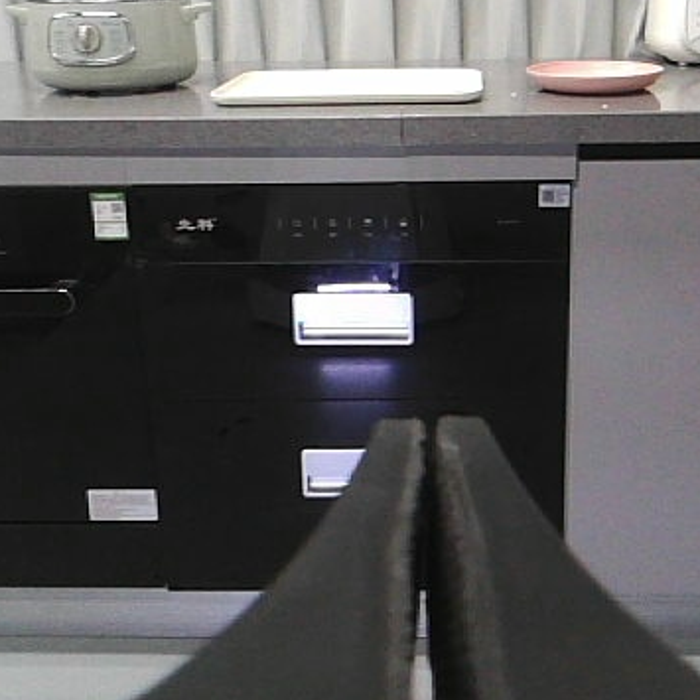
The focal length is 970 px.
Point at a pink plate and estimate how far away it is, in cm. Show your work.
Pixel: (557, 75)
Opposite edges: (533, 76), (655, 76)
Span in pixels = 655 − 533 = 122 px
Actual span ≈ 16.7 cm
Distance from the camera = focal length × actual span / span in pixels = 970 × 16.7 / 122 = 132.8 cm
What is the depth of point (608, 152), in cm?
124.0
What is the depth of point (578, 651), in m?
0.070
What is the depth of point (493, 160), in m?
1.248
